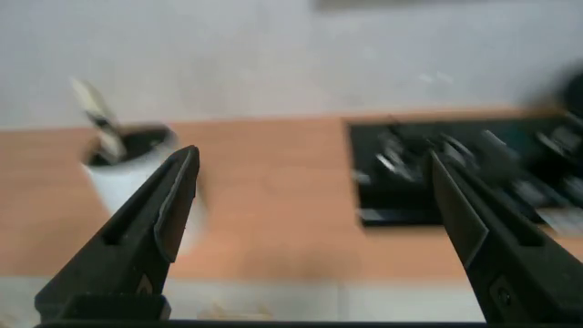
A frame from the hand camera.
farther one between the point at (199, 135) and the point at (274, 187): the point at (199, 135)
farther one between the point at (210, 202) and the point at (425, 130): the point at (425, 130)
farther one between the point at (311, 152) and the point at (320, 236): the point at (311, 152)
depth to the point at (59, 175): 73.0cm
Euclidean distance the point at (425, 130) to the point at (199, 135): 59.5cm
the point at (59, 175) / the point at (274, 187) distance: 54.7cm
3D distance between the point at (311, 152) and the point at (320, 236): 26.3cm
